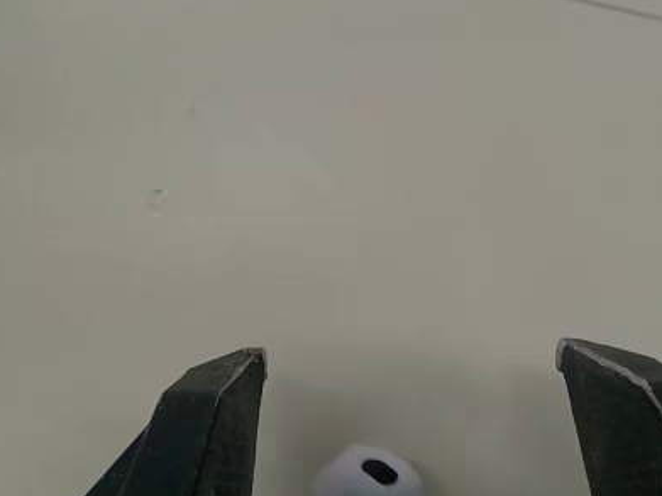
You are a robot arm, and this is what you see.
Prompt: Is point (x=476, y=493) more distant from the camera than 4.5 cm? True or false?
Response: True

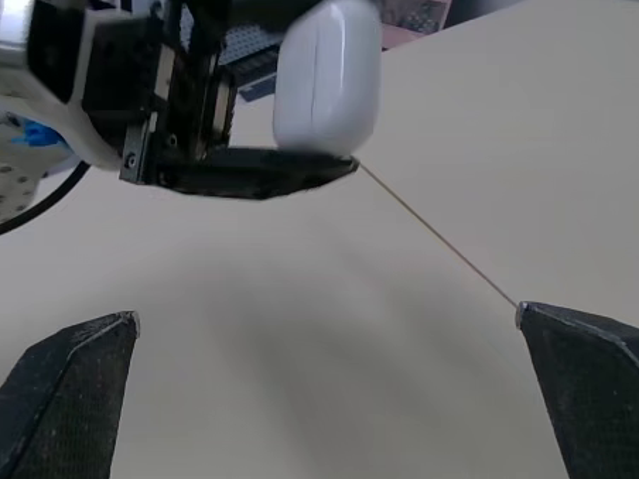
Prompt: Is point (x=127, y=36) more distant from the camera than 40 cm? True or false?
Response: False

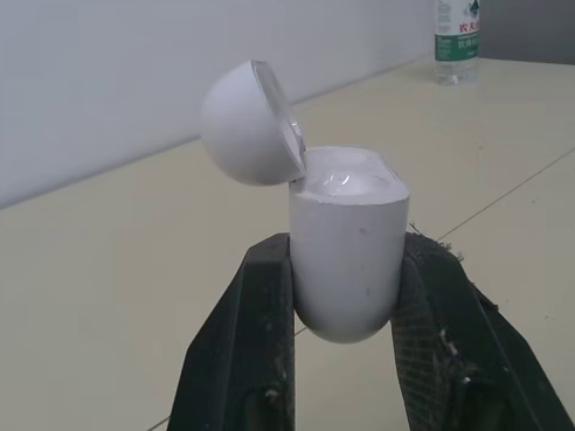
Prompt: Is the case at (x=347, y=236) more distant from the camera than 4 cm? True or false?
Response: True

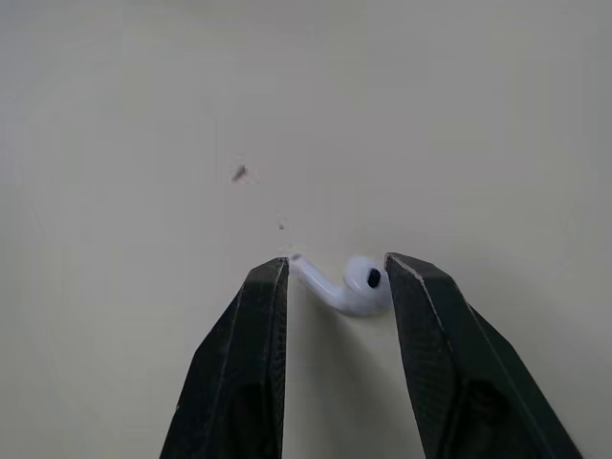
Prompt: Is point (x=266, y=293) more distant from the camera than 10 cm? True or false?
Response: False

